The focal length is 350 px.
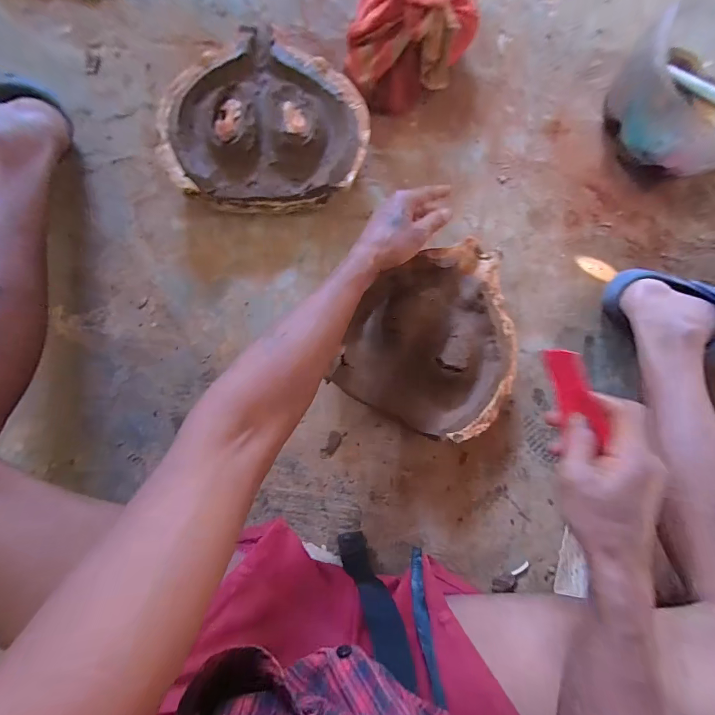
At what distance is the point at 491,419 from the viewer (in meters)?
0.48

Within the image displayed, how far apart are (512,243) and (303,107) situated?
375mm

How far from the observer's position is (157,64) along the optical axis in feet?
1.71

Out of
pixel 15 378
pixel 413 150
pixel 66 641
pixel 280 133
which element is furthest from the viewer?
pixel 413 150

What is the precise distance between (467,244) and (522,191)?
0.17 metres

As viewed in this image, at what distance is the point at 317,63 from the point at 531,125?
35.8cm

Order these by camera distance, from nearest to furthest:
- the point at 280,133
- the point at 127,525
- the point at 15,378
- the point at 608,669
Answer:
the point at 127,525 → the point at 608,669 → the point at 15,378 → the point at 280,133

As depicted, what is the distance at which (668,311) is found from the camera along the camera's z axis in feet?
1.56

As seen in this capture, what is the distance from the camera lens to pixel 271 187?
483mm

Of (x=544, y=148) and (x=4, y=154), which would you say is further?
(x=544, y=148)

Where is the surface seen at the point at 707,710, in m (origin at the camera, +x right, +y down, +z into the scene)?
(0.334, 0.337, 0.334)

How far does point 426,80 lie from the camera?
514 mm

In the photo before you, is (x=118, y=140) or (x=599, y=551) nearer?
(x=599, y=551)

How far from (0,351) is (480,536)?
2.095 ft

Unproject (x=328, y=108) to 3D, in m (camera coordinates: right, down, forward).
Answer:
(-0.042, -0.353, 0.495)

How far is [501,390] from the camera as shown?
488 millimetres

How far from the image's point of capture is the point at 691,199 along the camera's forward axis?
23.53 inches

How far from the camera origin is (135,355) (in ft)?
1.60

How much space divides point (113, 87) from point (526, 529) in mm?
901

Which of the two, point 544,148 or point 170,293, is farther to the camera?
point 544,148

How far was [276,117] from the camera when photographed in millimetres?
482

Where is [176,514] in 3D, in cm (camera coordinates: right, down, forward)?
(-10.4, 9.0, 20.0)

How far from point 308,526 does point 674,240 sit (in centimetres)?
75.6
